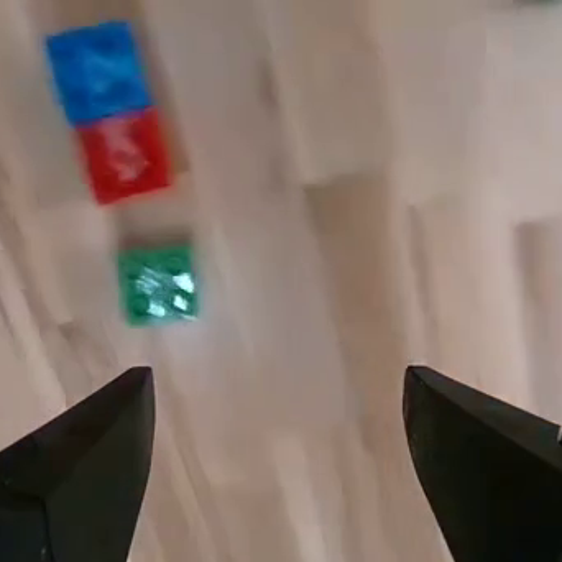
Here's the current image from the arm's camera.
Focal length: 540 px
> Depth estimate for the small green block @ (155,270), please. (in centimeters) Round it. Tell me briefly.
The distance between the lens and the small green block @ (155,270) is 22 centimeters.
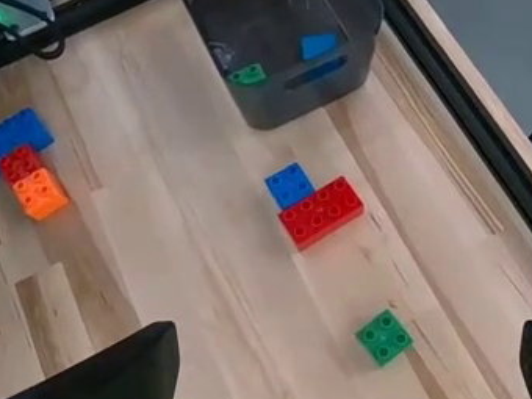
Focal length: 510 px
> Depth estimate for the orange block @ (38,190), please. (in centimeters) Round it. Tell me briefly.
The distance between the lens and the orange block @ (38,190) is 44 centimeters.
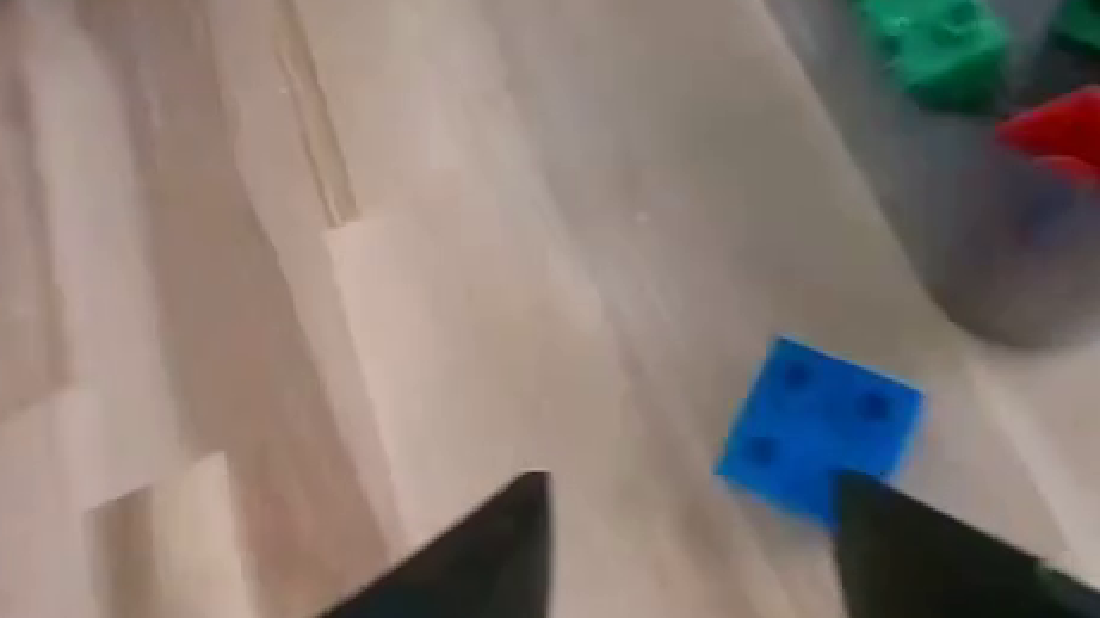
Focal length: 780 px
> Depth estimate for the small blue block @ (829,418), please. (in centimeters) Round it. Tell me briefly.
The distance between the lens and the small blue block @ (829,418) is 16 centimeters.
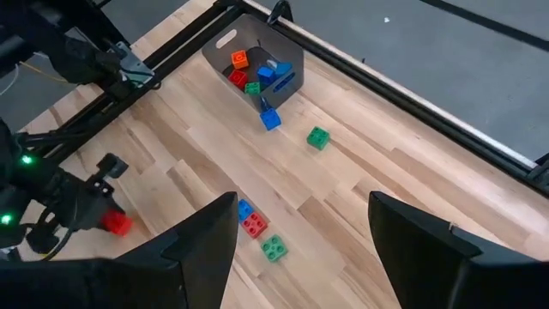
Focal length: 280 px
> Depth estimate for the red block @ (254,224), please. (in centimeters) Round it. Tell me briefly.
The distance between the lens and the red block @ (254,224) is 47 centimeters.
